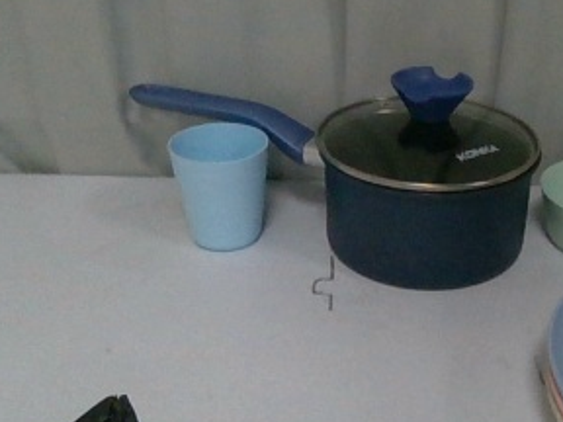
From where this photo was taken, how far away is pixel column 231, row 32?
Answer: It's roughly 25.1 inches from the lens.
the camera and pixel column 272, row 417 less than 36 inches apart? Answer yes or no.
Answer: yes
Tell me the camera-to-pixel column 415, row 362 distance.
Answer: The depth is 19.5 inches.
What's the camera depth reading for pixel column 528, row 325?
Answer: Roughly 20.7 inches from the viewpoint.
